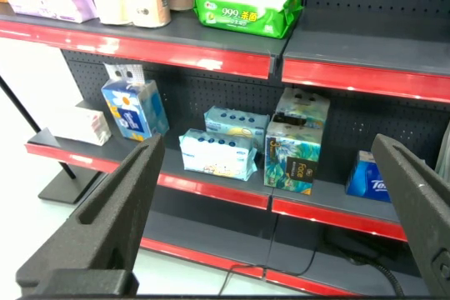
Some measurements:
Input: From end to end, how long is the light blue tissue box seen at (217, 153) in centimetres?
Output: about 19.6 cm
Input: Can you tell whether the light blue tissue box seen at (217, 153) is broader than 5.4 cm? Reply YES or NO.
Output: YES
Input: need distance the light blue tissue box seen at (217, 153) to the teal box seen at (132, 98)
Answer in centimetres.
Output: about 29.2 cm
